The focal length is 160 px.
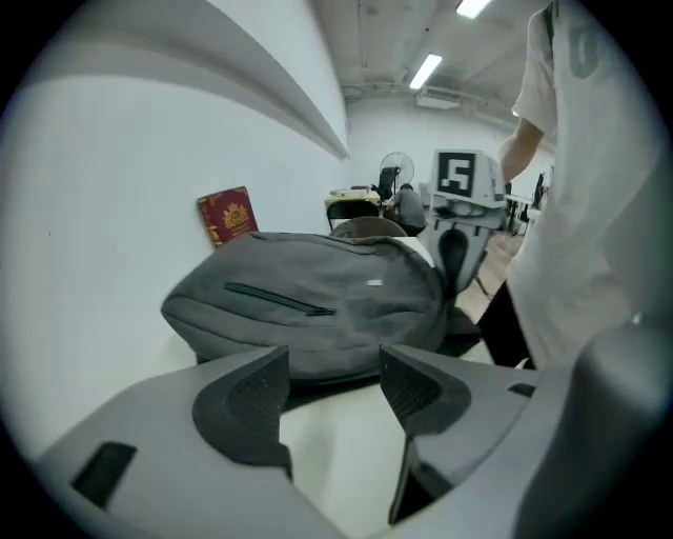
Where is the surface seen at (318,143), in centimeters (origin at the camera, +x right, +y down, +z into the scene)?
(-20.1, -139.3, 149.4)

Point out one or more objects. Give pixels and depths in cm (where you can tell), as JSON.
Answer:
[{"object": "dark red booklet", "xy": [228, 216], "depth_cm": 40.9}, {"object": "backpack", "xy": [315, 304]}]

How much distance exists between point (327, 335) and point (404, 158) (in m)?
4.46

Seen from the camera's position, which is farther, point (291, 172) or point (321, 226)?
point (321, 226)

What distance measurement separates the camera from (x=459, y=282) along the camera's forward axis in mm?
190

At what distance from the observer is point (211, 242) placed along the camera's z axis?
1.313 ft

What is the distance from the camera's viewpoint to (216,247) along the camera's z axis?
1.344 ft

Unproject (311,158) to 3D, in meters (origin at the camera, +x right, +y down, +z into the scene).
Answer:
(-0.226, -1.024, 1.291)

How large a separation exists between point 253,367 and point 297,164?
49.18 inches

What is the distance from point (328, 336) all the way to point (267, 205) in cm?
71.1

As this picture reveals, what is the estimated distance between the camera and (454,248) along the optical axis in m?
0.21

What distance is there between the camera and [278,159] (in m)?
0.75

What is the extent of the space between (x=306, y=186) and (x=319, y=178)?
0.46 metres

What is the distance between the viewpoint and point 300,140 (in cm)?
101.8

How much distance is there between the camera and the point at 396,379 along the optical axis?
0.238 ft

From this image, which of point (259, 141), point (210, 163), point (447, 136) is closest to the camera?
point (210, 163)

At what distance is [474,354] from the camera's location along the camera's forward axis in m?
0.16

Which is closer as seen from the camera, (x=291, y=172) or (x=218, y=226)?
(x=218, y=226)
